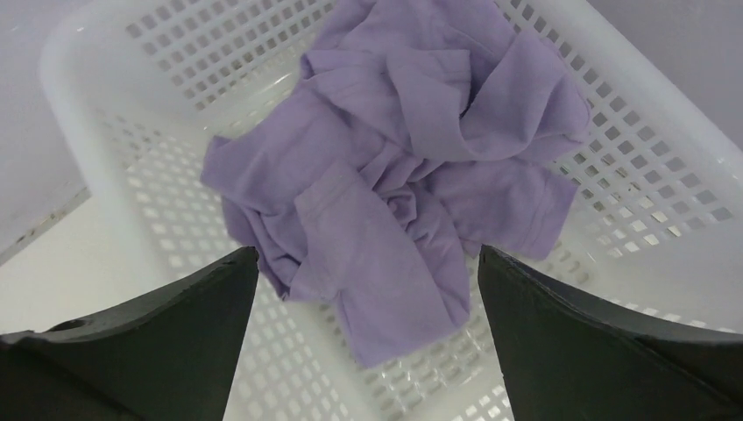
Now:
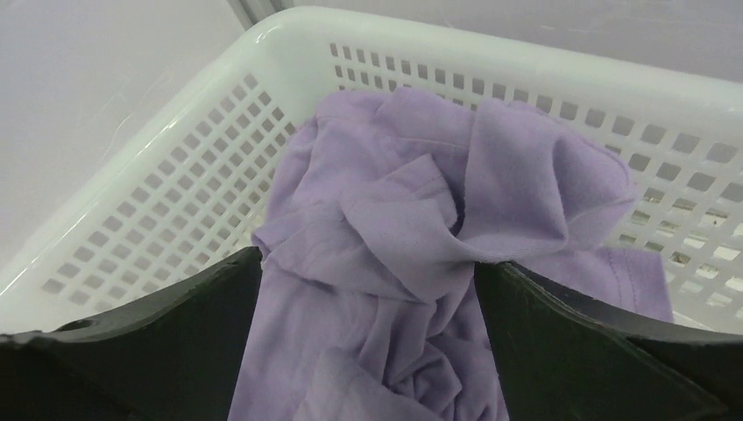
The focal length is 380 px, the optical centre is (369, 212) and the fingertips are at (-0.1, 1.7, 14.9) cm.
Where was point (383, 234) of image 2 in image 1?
[413, 97]
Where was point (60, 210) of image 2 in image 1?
out of view
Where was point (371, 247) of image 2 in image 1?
[402, 105]
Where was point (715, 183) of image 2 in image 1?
[632, 151]
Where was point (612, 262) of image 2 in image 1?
[547, 181]
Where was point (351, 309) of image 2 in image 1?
[363, 141]
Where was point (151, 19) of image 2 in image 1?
out of view
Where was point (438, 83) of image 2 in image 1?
out of view
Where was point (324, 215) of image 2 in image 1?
[371, 64]
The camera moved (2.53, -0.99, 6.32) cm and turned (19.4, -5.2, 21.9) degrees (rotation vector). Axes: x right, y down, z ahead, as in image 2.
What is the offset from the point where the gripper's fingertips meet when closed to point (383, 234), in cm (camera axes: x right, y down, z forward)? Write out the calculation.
Match in image 1: (413, 97)
Lens distortion: small
Without the rotation = (413, 97) rotated by (-19.4, 5.2, -21.9) degrees = (424, 211)
Parallax in x = 424 - 383 = 41 px
Pixels from centre = 424 - 369 = 55 px
Depth = (focal length * move right - pixels from centre * move ahead) / parallax = (380 * 2.53 - 55 * 6.32) / 41 = (961.4 - 347.6) / 41 = 613.8 / 41 = 15.0 cm
Right of the camera = (x - centre x) * depth / focal length = (383 - 369) * 15.0 / 380 = 0.6 cm
Down from the camera = (y - centre y) * depth / focal length = (234 - 212) * 15.0 / 380 = 0.9 cm
Offset = (right, down, depth) - fingertips = (0.6, 0.9, 15.0) - (-0.1, 1.7, 14.9) = (0.7, -0.8, 0.1) cm
Is that point where the fingertips would close? maybe
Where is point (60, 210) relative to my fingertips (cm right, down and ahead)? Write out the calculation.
Match in image 1: out of view, so can't triangulate
Depth ≈ 19.3 cm
Right of the camera ≈ -15.9 cm
Down from the camera ≈ -0.1 cm
Offset = (right, down, depth) - fingertips = (-15.9, -0.1, 19.3) - (-0.1, 1.7, 14.9) = (-15.8, -1.8, 4.4) cm
Is that point where the fingertips would close? no
